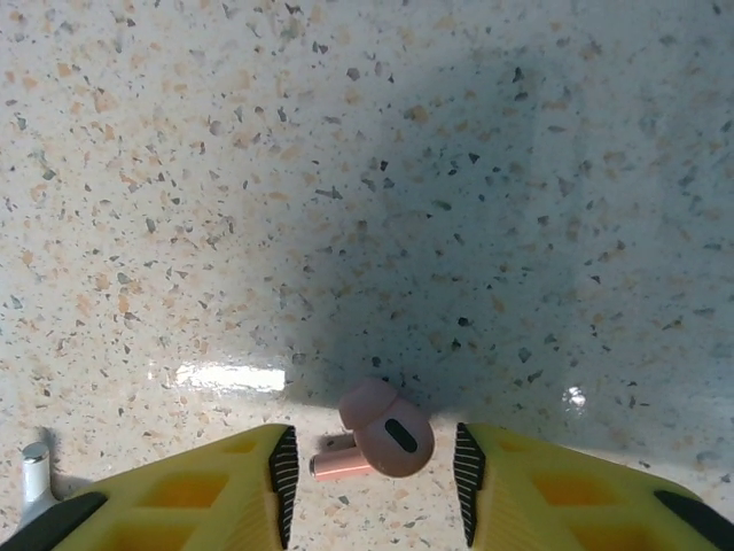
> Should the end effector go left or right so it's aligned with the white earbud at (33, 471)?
left
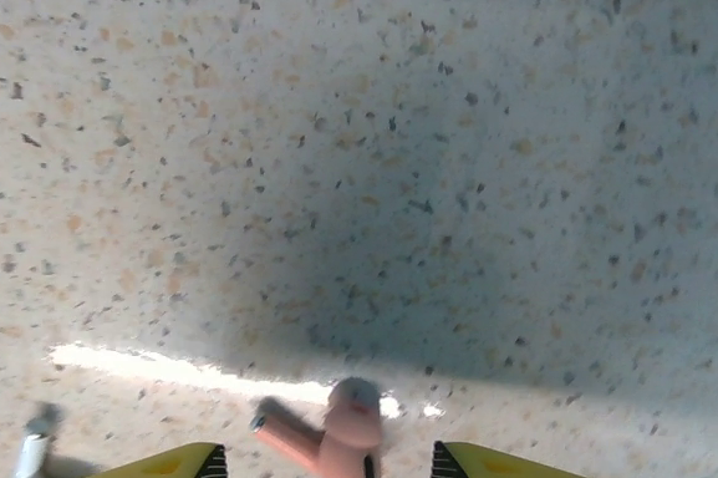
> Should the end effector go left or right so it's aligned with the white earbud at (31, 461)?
left
